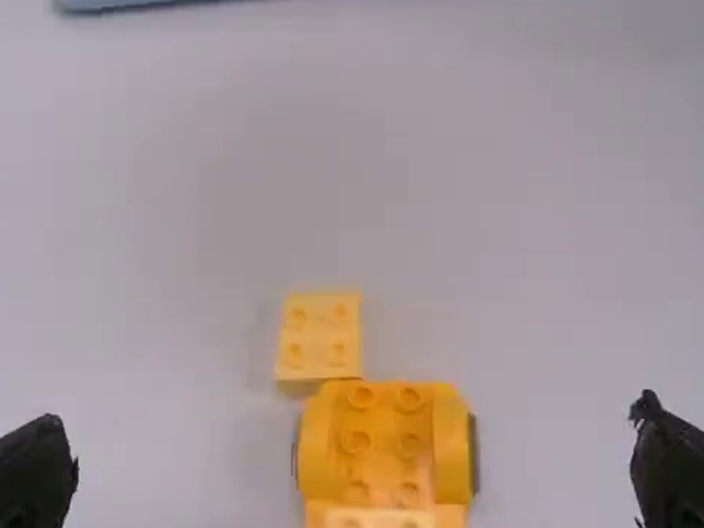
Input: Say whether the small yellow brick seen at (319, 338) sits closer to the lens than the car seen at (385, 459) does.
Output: no
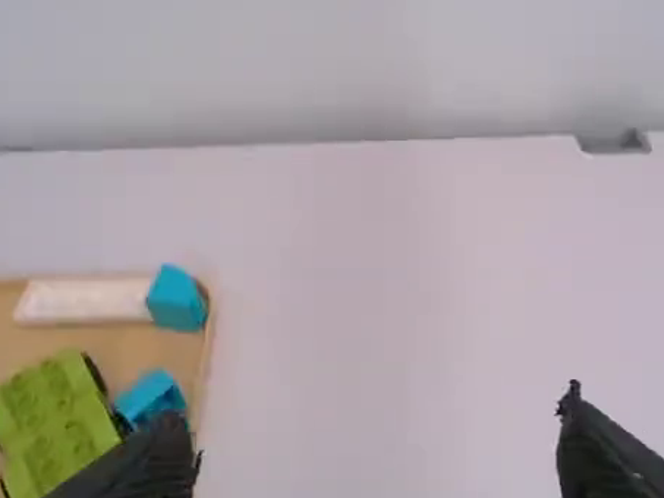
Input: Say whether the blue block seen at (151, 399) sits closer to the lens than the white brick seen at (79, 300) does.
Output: yes
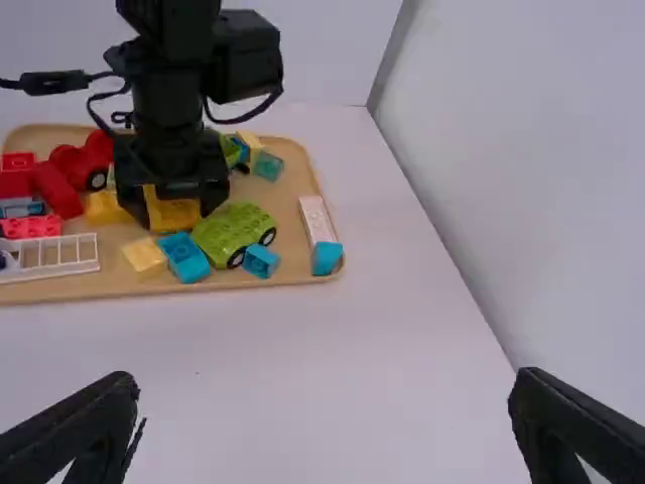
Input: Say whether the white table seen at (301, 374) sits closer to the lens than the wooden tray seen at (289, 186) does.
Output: yes
